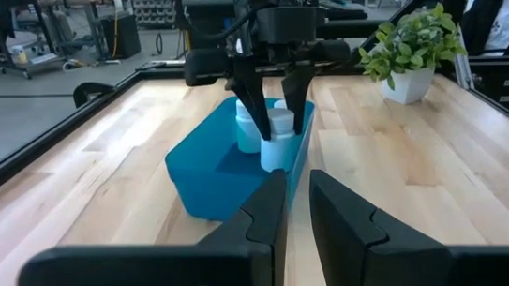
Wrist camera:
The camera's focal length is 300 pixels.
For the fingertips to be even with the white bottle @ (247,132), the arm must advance 28 centimetres.
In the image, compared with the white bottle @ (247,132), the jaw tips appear lower.
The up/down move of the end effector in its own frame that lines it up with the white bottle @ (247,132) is 8 centimetres down.
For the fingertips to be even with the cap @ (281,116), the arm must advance 22 centimetres.
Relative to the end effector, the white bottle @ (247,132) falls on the left.
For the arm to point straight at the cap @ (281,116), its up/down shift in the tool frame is 4 centimetres down.
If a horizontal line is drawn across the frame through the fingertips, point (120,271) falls below it.
